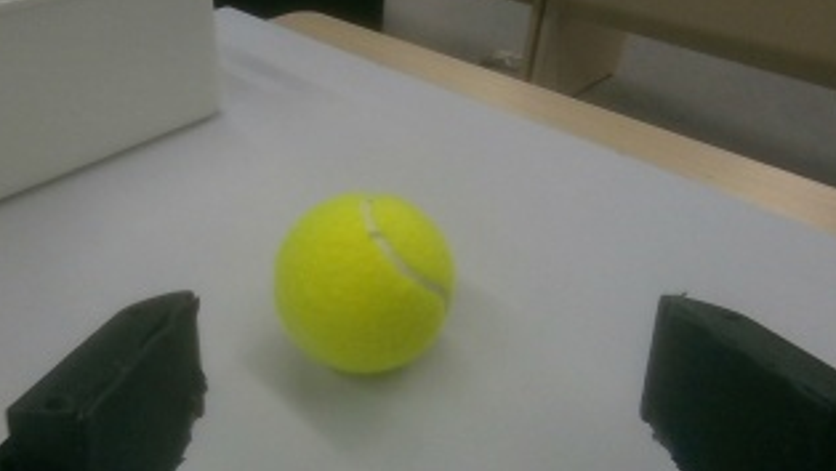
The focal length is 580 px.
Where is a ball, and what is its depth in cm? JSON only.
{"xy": [366, 283], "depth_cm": 18.8}
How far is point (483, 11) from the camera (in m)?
2.591
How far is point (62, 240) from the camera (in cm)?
28.7
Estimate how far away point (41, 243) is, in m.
0.285
